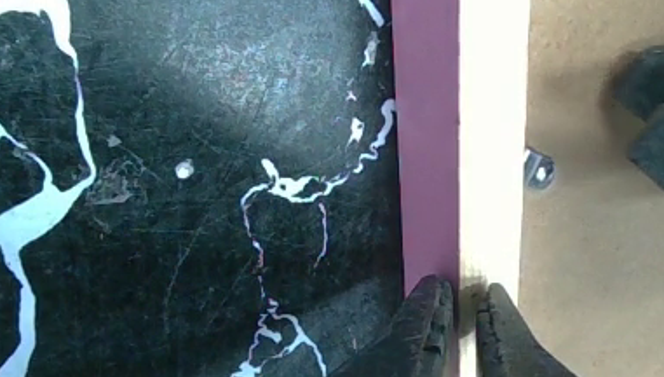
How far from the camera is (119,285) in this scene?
0.130 meters

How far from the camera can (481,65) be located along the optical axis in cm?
12.3

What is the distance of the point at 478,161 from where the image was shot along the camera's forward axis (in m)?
0.131

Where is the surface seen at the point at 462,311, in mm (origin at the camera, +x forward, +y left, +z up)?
(144, -26, -24)

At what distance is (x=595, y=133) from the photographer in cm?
15.9

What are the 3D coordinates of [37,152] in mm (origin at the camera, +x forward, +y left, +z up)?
(116, 41, 5)

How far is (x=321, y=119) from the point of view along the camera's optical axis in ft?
0.447

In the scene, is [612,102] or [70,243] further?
[612,102]

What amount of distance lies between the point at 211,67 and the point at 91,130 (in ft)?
0.065

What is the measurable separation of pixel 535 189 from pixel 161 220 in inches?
3.01

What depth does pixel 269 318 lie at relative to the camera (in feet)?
0.486

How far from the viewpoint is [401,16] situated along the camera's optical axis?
0.430ft

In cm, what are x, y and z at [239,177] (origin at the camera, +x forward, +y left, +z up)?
(13.3, 1.5, 0.2)

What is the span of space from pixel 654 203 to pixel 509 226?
63 mm

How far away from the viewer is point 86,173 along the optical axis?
12.1 cm

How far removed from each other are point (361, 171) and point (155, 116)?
0.132 ft

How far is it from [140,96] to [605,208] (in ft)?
0.356

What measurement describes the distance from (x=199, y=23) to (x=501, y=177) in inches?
2.24

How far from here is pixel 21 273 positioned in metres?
0.122
